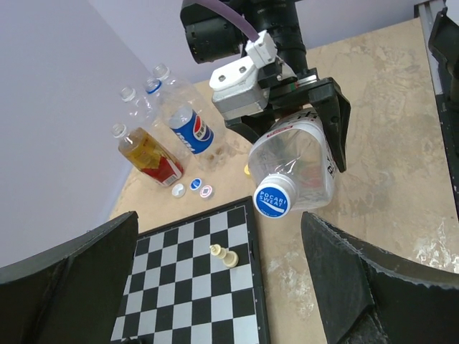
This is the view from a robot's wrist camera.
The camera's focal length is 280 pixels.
Q1. With view-space z negative in front of the camera, would the white pawn or the white bottle cap at [275, 196] have a z of smaller magnitude? Answer the white pawn or the white bottle cap at [275, 196].
A1. the white bottle cap

Q2. A laser rangefinder at the camera fires one pulse that strikes both the white pawn and the white bottle cap at [275, 196]. Does the reflection off the white pawn come back earlier?
A2. no

